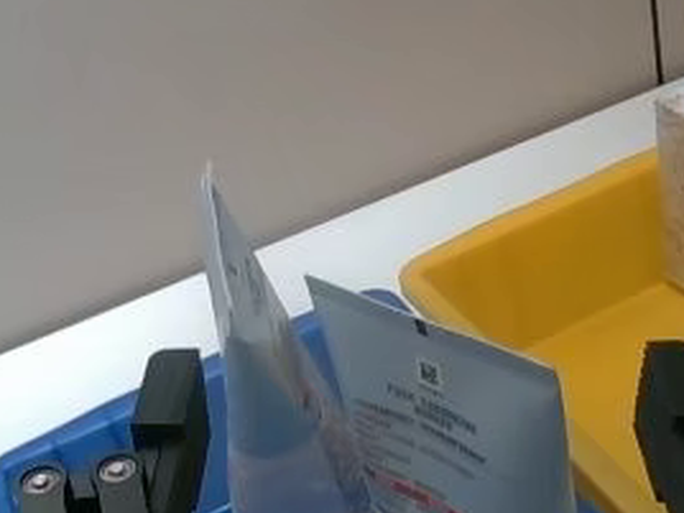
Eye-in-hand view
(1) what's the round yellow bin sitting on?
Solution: the yellow bin isn't round, it has straight sides with a rounded corner, and it's on a white surface.
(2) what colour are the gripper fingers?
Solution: they're black.
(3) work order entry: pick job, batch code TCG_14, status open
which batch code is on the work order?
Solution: TCG_14
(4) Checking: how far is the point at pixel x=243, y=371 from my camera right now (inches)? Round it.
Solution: 11 inches
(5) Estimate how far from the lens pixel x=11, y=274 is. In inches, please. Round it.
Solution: 22 inches
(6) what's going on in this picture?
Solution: two upright packets with printing on them stand at a blue bin, next to a yellow bin on a white surface, with black gripper parts at the edges.
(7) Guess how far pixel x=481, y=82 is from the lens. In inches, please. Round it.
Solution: 25 inches
